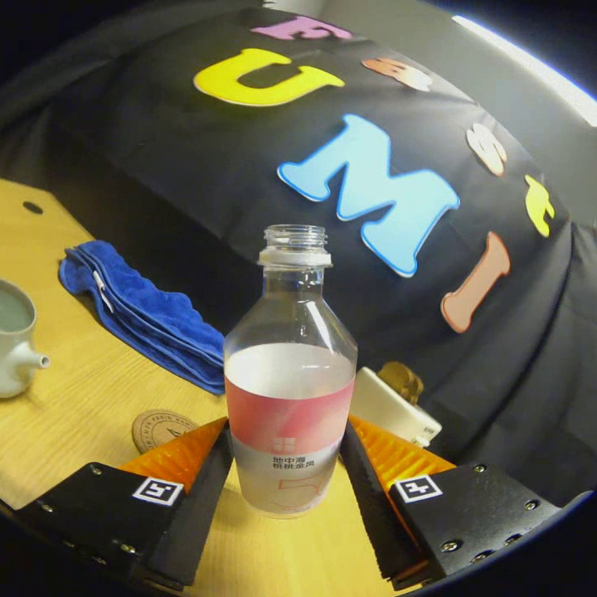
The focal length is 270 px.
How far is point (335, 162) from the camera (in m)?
0.47
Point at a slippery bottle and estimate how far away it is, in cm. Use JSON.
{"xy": [288, 342], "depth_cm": 9.3}
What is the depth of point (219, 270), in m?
0.49
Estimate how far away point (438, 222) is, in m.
0.51
